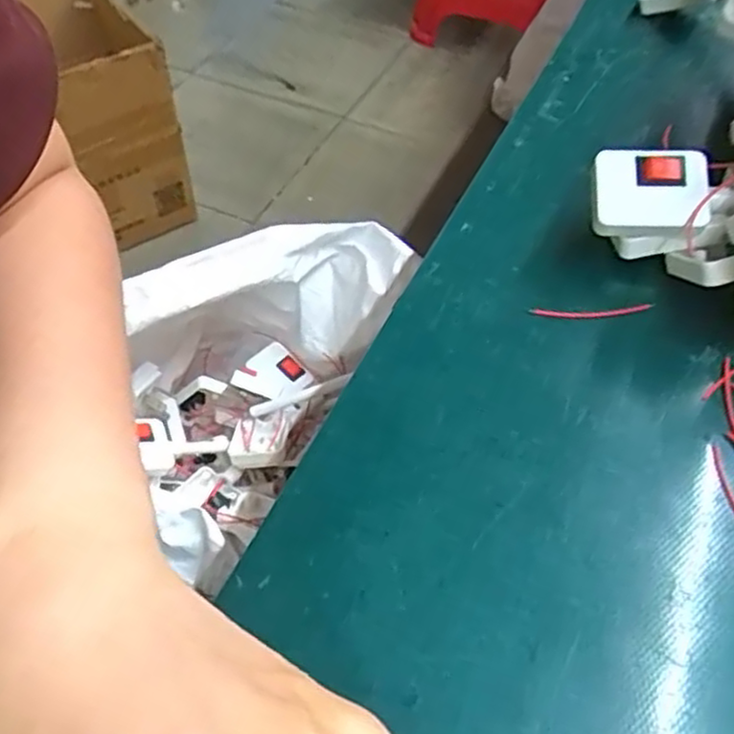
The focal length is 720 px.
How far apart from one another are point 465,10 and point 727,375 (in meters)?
1.663

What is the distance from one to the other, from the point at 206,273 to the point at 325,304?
10.3 centimetres

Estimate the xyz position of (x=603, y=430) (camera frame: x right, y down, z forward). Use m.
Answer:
(0.093, 0.025, 0.286)

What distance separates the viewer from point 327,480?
266 millimetres

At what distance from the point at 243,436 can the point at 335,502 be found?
272 millimetres

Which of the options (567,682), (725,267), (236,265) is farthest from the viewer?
(236,265)

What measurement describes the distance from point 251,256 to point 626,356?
10.49 inches

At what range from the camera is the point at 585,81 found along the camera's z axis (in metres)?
0.436

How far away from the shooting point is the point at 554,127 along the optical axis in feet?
1.356

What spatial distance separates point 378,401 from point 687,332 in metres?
0.141

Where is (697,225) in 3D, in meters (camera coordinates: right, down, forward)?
(0.144, -0.062, 0.317)

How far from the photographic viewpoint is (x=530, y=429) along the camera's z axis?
0.282 metres

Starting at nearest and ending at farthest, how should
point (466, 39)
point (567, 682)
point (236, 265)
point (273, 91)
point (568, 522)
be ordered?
point (567, 682) < point (568, 522) < point (236, 265) < point (273, 91) < point (466, 39)

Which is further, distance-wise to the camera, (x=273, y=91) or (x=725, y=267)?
(x=273, y=91)

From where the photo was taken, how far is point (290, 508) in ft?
0.849

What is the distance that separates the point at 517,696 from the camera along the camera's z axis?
22.6 centimetres

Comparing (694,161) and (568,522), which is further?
(694,161)

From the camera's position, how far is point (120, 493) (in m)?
0.195

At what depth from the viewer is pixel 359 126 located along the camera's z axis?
157.3cm

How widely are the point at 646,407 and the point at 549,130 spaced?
0.192 metres

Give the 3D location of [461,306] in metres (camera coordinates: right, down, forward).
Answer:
(0.042, -0.027, 0.320)

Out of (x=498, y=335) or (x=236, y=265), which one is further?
(x=236, y=265)

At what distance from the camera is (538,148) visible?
0.400 meters
